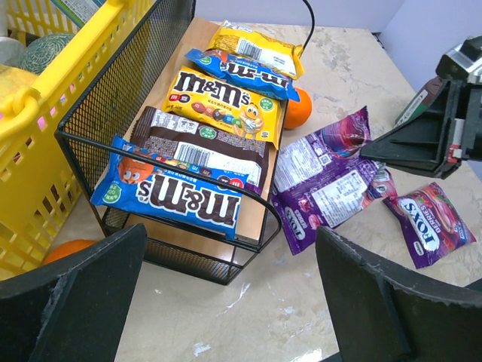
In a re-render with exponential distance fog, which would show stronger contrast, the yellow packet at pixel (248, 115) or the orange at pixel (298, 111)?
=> The yellow packet.
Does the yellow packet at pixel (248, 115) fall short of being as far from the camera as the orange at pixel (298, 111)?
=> Yes.
